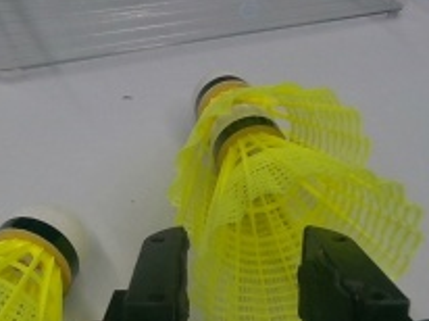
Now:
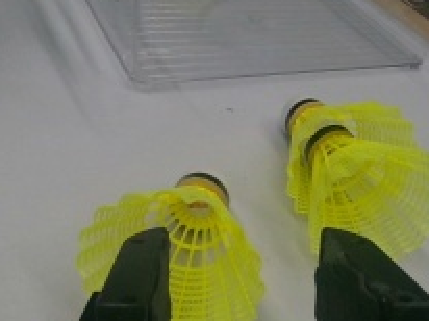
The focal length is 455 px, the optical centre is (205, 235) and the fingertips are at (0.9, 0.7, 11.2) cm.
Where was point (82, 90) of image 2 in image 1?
out of view
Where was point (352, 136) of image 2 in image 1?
[279, 131]
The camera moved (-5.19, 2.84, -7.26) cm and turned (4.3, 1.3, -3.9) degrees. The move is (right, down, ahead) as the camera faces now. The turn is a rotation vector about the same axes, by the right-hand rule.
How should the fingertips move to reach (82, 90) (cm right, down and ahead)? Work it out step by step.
Match in image 1: out of view, so can't triangulate
Depth by eye ≈ 26.8 cm
Right of the camera = (x − centre x) × depth ÷ focal length = (82 − 205) × 26.8 ÷ 455 = -7.2 cm
Down from the camera = (y − centre y) × depth ÷ focal length = (90 − 235) × 26.8 ÷ 455 = -8.5 cm
From the fingertips = (right, down, depth) − fingertips = (-7.2, -8.5, 26.8) − (0.9, 0.7, 11.2) = (-8.1, -9.2, 15.6) cm
Between the fingers? no
